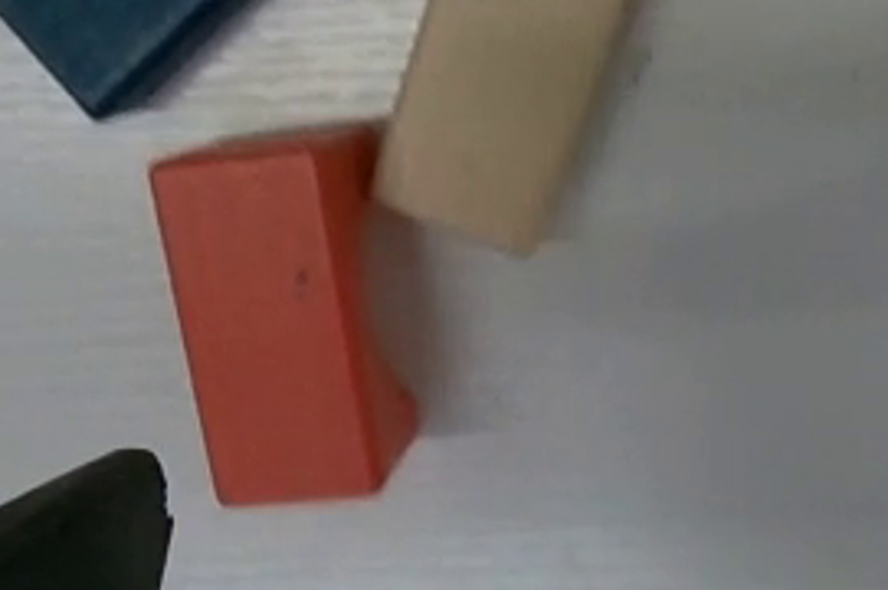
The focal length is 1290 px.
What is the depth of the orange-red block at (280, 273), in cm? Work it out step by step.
Real span ≈ 6.0 cm
Opposite edges: (262, 140), (312, 500)
Span in the image = √((312 - 262)² + (500 - 140)²) = 363 px
Distance = focal length × real span / span in the image = 1290 × 6.0 / 363 = 21.3 cm
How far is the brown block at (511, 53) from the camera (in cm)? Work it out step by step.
Real span ≈ 3.0 cm
Opposite edges: (423, 24), (600, 83)
Span in the image = √((600 - 423)² + (83 - 24)²) = 187 px
Distance = focal length × real span / span in the image = 1290 × 3.0 / 187 = 20.7 cm
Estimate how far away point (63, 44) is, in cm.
21.6
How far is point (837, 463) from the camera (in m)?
0.234
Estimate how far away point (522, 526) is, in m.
0.244
